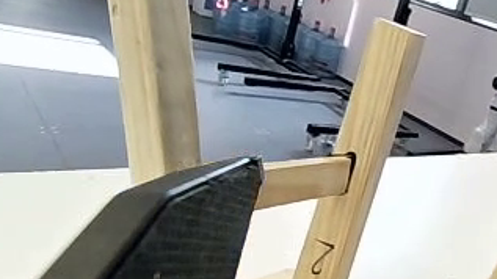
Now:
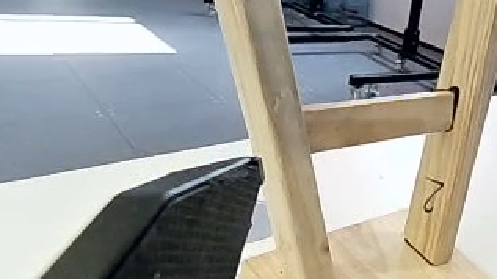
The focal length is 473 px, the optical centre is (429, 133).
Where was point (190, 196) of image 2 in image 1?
on the gripper
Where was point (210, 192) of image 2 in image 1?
on the gripper
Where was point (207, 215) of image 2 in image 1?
on the gripper
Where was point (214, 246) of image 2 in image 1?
on the gripper
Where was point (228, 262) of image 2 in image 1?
on the gripper
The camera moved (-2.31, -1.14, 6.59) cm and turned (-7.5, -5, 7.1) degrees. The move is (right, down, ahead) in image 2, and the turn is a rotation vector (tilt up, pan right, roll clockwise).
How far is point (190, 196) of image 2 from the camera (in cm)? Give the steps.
Match in image 1: it moves with the camera, so can't triangulate
Depth by eye ≈ 7.3 cm
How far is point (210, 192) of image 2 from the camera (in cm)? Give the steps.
Match in image 1: it moves with the camera, so can't triangulate
Depth by eye ≈ 7.9 cm
